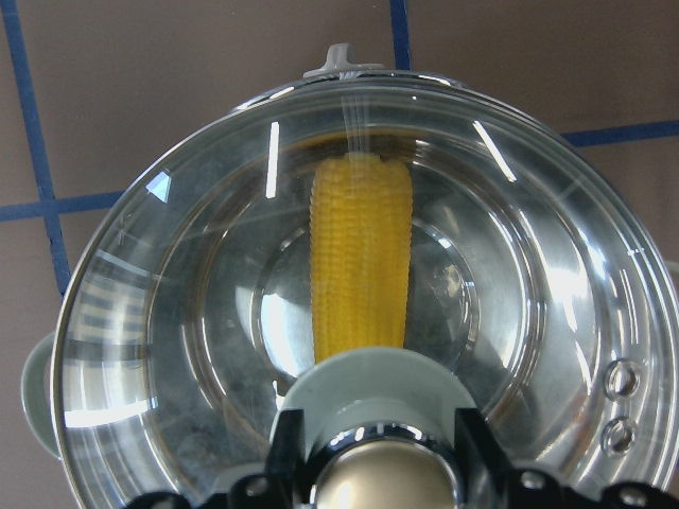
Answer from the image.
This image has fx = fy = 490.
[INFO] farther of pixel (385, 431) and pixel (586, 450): pixel (586, 450)
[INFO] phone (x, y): no phone in this image
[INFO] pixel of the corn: (361, 255)
